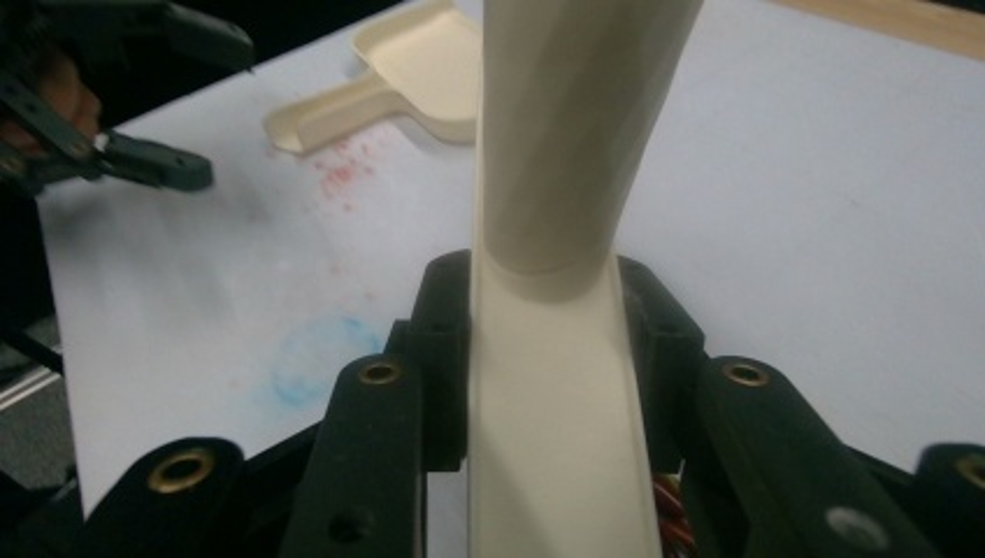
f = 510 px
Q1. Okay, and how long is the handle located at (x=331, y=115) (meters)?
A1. around 0.085 m

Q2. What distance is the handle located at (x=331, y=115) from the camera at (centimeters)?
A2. 31.8 cm, roughly.

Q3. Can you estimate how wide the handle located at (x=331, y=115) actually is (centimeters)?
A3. Roughly 2.9 cm.

